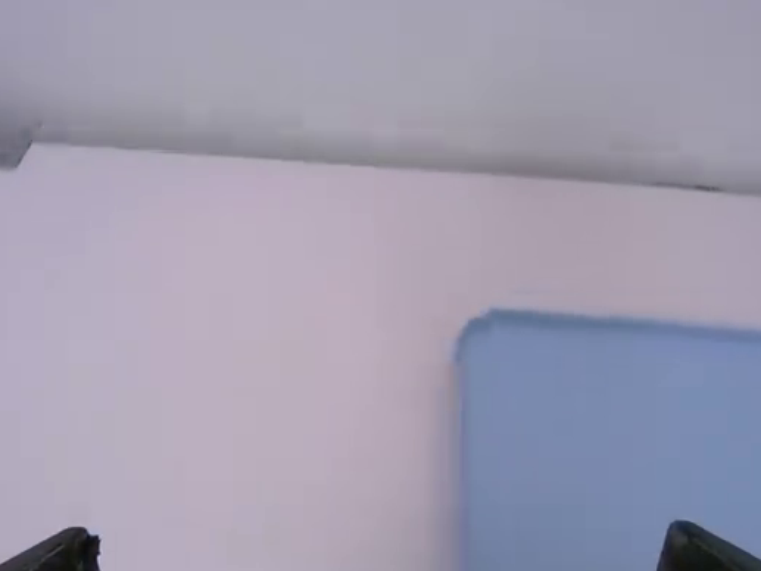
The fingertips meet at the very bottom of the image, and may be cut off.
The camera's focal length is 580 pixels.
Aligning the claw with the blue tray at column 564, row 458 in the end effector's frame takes 0.103 m to the right and 0.122 m down.
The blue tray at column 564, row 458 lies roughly 0.248 m from the fingertips.
